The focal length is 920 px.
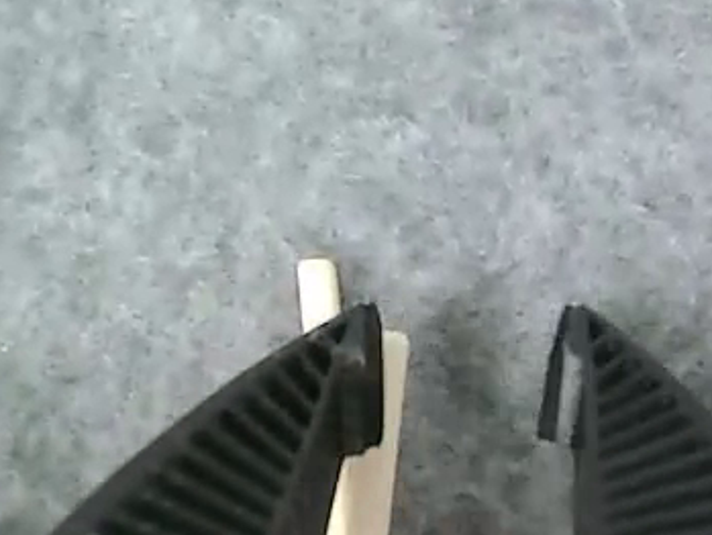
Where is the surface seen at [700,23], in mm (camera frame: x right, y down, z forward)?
(59, -41, 152)

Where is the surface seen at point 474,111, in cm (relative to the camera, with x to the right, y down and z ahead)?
(2.0, -2.6, 15.4)

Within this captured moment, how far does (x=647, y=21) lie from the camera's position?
6.01 inches

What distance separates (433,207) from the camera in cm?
15.4

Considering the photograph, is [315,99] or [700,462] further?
[315,99]

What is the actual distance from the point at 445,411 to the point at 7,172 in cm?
8.4

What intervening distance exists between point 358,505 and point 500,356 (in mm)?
32

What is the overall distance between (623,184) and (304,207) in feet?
0.176

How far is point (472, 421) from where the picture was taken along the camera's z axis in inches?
5.97

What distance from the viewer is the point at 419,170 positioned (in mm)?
155

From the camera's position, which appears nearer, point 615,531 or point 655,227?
point 615,531

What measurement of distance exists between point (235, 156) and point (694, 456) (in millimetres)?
90

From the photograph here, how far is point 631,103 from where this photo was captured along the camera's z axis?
15.2cm

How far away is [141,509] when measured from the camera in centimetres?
9.6

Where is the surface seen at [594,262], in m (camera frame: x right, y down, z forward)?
(0.039, -0.001, 0.151)

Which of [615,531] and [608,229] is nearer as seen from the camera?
[615,531]

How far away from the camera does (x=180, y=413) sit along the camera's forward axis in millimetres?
156

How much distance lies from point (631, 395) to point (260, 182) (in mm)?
73

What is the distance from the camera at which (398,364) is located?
0.496ft

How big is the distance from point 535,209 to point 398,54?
0.035 metres

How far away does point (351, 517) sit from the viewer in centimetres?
14.8
